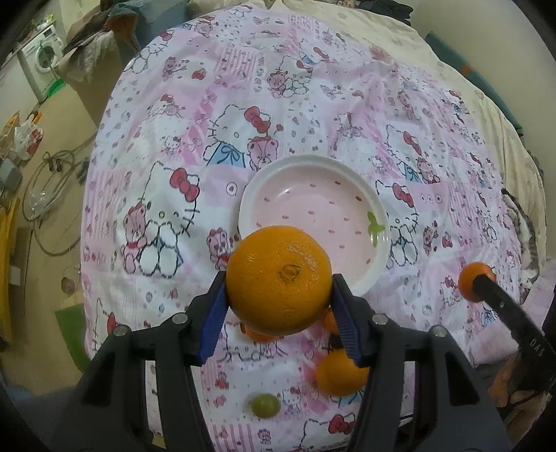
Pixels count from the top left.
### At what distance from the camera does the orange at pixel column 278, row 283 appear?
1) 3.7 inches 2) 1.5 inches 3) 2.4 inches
1) 3.7 inches

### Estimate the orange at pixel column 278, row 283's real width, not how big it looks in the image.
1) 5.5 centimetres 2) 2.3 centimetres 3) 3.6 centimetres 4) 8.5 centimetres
1) 5.5 centimetres

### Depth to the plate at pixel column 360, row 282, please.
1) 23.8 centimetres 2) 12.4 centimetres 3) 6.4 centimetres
1) 23.8 centimetres

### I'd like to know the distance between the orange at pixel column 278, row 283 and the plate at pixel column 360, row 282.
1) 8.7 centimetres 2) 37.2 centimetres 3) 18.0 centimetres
3) 18.0 centimetres

